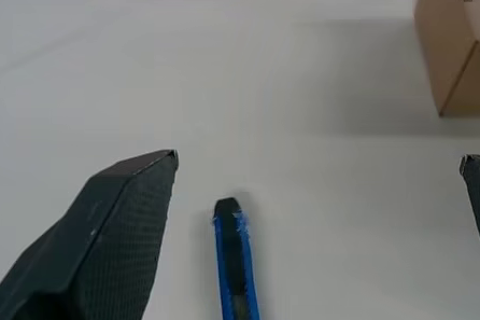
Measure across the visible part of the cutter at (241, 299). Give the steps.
Real size ≈ 1.5 cm
Edges: (221, 302), (256, 297)
Size in the image = √((256 - 221)² + (302 - 297)²) = 35 px
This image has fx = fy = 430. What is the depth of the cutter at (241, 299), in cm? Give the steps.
Distance from the camera = focal length × real size / size in the image = 430 × 1.5 / 35 = 18.4 cm
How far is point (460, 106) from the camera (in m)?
0.228
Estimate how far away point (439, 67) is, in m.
0.236
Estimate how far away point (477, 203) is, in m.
0.096
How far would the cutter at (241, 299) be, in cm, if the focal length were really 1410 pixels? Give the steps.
Distance from the camera = focal length × real size / size in the image = 1410 × 1.5 / 35 = 60.4 cm
